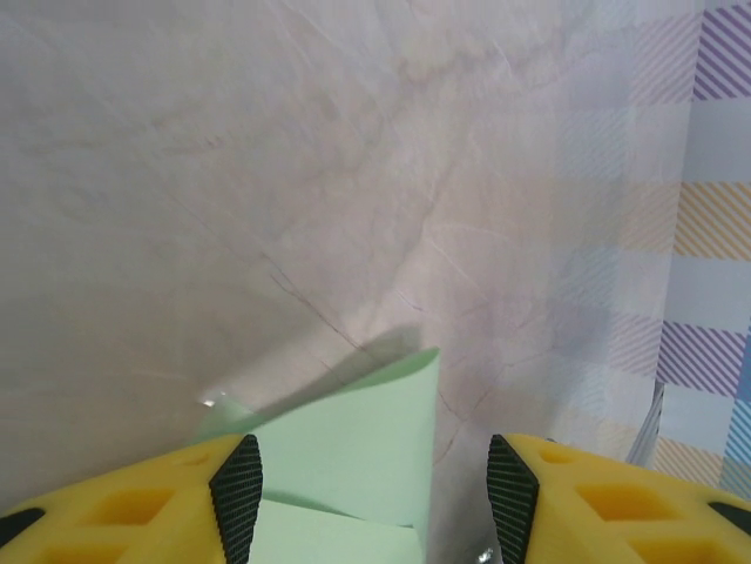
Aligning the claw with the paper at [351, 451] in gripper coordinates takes 1 centimetre to the left and 2 centimetres down.
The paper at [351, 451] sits 3 centimetres from the gripper's fingertips.
